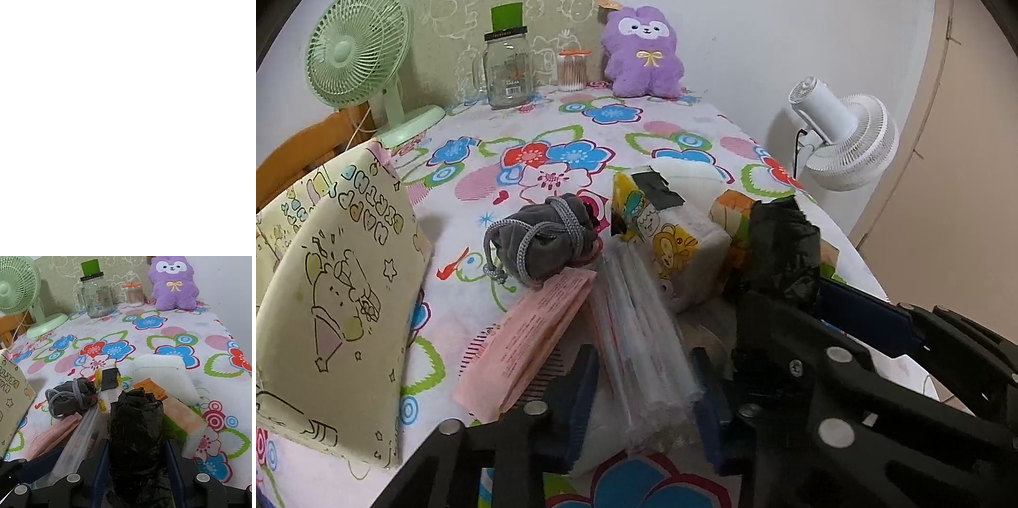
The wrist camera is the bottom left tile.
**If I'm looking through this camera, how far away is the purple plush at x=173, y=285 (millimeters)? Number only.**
426

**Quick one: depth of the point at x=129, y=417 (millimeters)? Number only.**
107

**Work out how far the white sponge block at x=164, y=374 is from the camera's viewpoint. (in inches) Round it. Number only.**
8

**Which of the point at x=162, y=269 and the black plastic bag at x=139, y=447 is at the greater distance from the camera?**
point at x=162, y=269

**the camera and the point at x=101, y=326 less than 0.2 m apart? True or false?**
false

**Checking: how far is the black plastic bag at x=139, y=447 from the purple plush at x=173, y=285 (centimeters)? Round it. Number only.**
46

